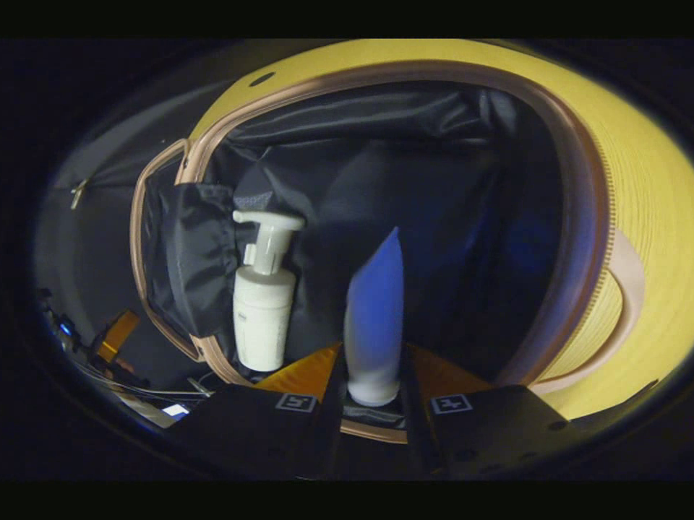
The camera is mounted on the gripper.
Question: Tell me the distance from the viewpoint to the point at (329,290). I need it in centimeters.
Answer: About 16.6 cm

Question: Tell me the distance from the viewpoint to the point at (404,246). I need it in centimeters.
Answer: About 14.2 cm

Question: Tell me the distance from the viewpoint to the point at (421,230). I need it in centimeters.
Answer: About 13.8 cm

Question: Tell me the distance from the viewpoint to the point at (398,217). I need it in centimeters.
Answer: About 14.3 cm

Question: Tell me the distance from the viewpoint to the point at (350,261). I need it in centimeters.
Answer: About 15.7 cm

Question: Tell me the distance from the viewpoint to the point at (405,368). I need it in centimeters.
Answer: About 10.2 cm

